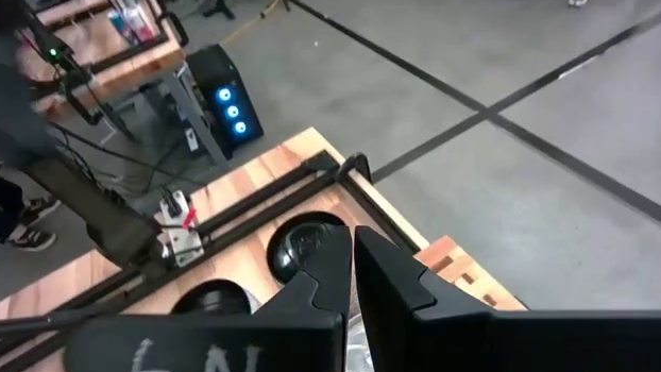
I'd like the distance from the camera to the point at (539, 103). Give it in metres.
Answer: The depth is 1.86 metres.
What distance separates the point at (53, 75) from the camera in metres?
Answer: It's 1.35 metres away.
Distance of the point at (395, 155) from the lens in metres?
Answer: The point at (395, 155) sits about 1.86 metres away.
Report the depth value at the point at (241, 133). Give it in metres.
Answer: Estimated at 2.13 metres.
